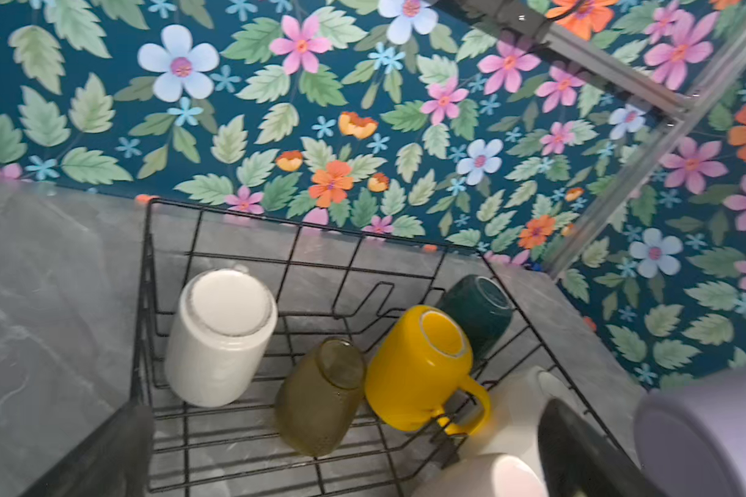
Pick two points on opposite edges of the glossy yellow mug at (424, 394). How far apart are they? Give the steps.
Physical size: about 10.7 cm
Endpoints: (400, 429), (465, 336)
Apparent size = sqrt((465 - 400)^2 + (429 - 336)^2) = 113 px
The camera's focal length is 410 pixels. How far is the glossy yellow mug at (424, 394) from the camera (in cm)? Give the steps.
Distance = focal length * physical size / apparent size = 410 * 10.7 / 113 = 38.8 cm
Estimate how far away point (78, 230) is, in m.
0.471
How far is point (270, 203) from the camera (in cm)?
63.3
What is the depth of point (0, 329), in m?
0.355
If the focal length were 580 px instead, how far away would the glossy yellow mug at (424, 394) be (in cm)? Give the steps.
Distance = focal length * physical size / apparent size = 580 * 10.7 / 113 = 54.9 cm
